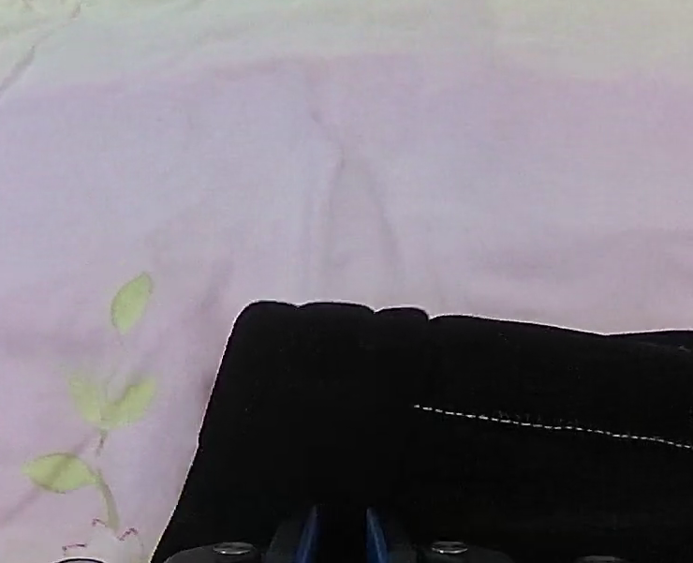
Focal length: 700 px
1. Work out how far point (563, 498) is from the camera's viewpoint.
About 158 mm
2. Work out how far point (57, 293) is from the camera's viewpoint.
About 253 mm
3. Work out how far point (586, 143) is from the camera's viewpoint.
About 294 mm
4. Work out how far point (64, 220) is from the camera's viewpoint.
About 281 mm
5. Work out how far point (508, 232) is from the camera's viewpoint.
About 263 mm
